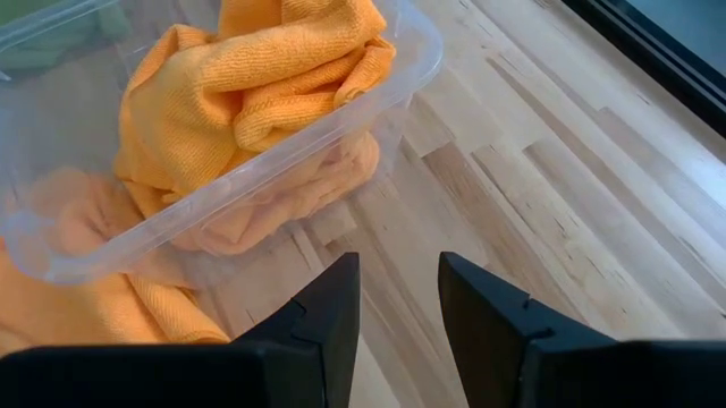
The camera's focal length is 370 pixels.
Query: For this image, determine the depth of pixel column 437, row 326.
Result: The depth of pixel column 437, row 326 is 299 mm.
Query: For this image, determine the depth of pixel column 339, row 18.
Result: The depth of pixel column 339, row 18 is 220 mm.
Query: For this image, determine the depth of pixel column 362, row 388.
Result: The depth of pixel column 362, row 388 is 281 mm.
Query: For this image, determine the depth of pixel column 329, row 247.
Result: The depth of pixel column 329, row 247 is 327 mm.
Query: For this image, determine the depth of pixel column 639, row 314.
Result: The depth of pixel column 639, row 314 is 302 mm.
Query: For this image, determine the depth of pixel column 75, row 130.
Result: The depth of pixel column 75, row 130 is 379 mm.
